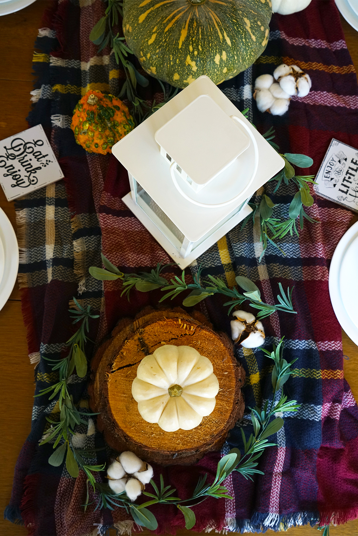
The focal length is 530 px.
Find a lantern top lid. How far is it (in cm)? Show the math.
Location: (202, 139)
Edges: (163, 125), (240, 153)
Apparent size = √((240 − 163)² + (153 − 125)²) = 82 px
Real size ≈ 10.8 cm
Depth = focal length × real size ÷ apparent size = 530 × 10.8 ÷ 82 = 69.8 cm
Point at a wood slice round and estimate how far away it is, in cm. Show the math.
Location: (124, 372)
Edges: (148, 307), (177, 462)
Apparent size = √((177 − 148)² + (462 − 307)²) = 158 px
Real size ≈ 25.4 cm
Depth = focal length × real size ÷ apparent size = 530 × 25.4 ÷ 158 = 85.2 cm
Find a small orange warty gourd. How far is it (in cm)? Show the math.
Location: (100, 122)
Edges: (85, 149), (114, 96)
Apparent size = √((114 − 85)² + (149 − 96)²) = 60 px
Real size ≈ 10.4 cm
Depth = focal length × real size ÷ apparent size = 530 × 10.4 ÷ 60 = 91.9 cm
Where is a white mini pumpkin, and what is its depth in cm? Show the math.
Location: (175, 387)
Edges: (172, 431), (178, 347)
Apparent size = √((178 − 172)² + (431 − 347)²) = 84 px
Real size ≈ 12.8 cm
Depth = focal length × real size ÷ apparent size = 530 × 12.8 ÷ 84 = 80.8 cm
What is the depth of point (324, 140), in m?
1.033
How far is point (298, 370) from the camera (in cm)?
93.7
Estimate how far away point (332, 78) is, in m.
1.058
